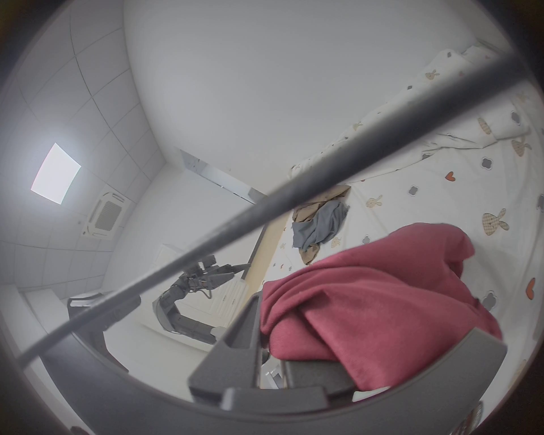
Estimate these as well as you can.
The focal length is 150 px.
**Question:** In this picture, how far from the camera is the spot at (x=193, y=314) (feet)?
**Answer:** 7.2

**Question:** Judging from the image, how far is the spot at (x=223, y=132) from the spot at (x=193, y=314) (feet)?
**Answer:** 9.7

**Question:** depth check: the spot at (x=200, y=306) beyond the spot at (x=265, y=100)? Return a boolean.
**Answer:** True

**Question:** i need the depth for the spot at (x=154, y=181)
Report lengths in feet.
**Answer:** 8.9

**Question:** Check whether the spot at (x=198, y=198) lies at a greater depth than the spot at (x=223, y=132). Return a boolean.
**Answer:** True

**Question:** So how far away from us is the spot at (x=300, y=149) in this picture (feet)?
**Answer:** 4.4

**Question:** Next, the distance between the spot at (x=200, y=306) and the spot at (x=300, y=149). Report lengths in feet.
**Answer:** 9.6

